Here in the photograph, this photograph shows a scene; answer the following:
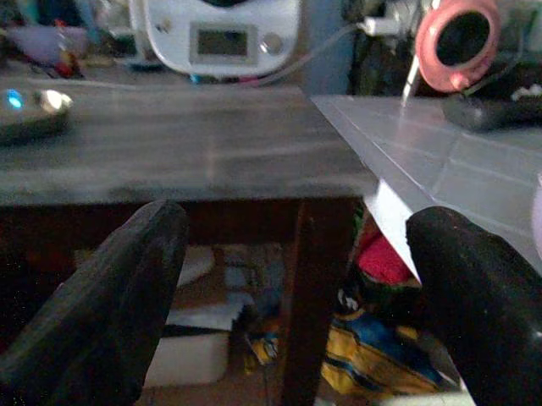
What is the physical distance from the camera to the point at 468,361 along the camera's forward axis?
0.073 metres

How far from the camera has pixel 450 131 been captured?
17.85 inches

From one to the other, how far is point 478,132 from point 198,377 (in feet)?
2.611

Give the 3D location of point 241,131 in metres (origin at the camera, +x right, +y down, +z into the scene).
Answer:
(-0.036, -0.083, 0.424)

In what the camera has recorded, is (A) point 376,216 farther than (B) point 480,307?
Yes

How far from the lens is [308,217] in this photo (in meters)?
0.324

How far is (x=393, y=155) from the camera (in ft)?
1.240

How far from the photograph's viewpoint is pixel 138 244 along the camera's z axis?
0.238 ft

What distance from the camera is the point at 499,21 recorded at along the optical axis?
1.714 feet

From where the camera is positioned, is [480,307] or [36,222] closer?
[480,307]

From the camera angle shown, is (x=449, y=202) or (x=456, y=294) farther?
(x=449, y=202)

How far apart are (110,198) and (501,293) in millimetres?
289

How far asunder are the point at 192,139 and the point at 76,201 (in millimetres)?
147

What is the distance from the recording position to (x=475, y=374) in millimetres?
71

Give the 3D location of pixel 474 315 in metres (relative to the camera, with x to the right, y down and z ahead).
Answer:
(0.043, 0.025, 0.071)

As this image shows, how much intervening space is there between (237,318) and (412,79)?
61.6cm

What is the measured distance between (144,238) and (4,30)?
0.837 meters

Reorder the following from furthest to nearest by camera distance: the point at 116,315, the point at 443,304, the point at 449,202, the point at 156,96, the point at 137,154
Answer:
the point at 156,96 → the point at 137,154 → the point at 449,202 → the point at 443,304 → the point at 116,315

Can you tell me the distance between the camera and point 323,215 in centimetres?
32.3

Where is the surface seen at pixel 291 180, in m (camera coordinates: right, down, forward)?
(0.020, -0.017, 0.317)

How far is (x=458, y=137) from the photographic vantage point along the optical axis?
430 mm

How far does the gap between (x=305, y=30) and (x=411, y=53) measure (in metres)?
0.225

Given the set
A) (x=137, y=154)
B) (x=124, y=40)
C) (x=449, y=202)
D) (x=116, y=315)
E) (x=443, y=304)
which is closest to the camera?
(x=116, y=315)
